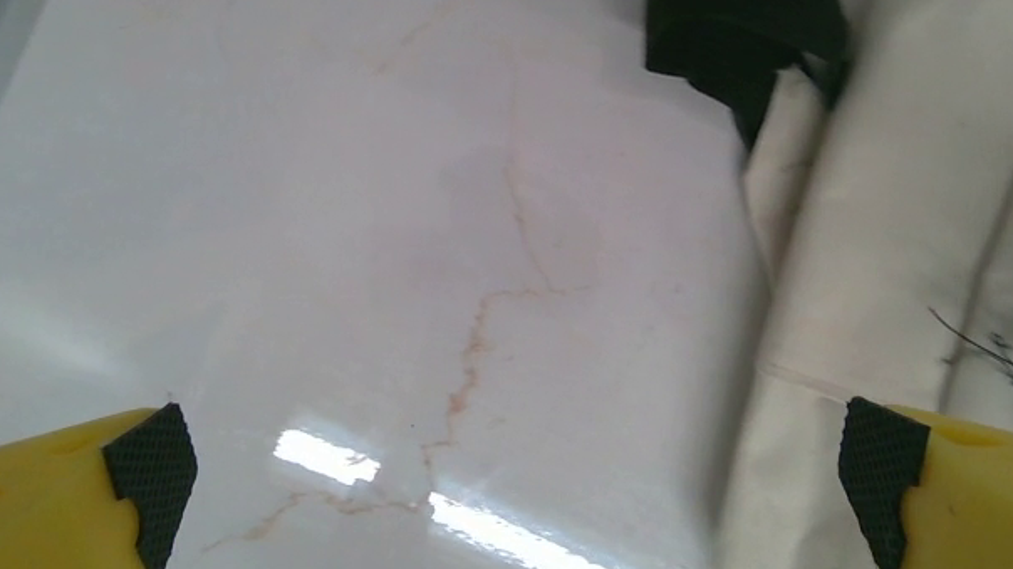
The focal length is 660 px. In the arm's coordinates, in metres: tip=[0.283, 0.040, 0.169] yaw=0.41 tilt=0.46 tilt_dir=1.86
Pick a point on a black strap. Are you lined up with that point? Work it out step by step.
Black strap: pixel (738, 12)
Where the gripper would land: (486, 291)
Offset right in the image ≈ 0.072 m
Offset up in the image ≈ 0.088 m
Image right, in the arm's axes = (cos(yaw), sin(yaw)) = (cos(0.41), sin(0.41)) = (0.917, 0.399)
Image up, in the arm's axes = (-sin(yaw), cos(yaw)) = (-0.399, 0.917)
Move = offset right * image right + offset up * image up = 0.072 * (0.917, 0.399) + 0.088 * (-0.399, 0.917) = (0.031, 0.109) m
New position = tip + move = (0.283, 0.040) + (0.031, 0.109) = (0.314, 0.149) m
Distance to move = sqrt(0.031^2 + 0.109^2) = 0.113 m
Lined up (within 0.02 m)? 0.113 >= 0.02, so no
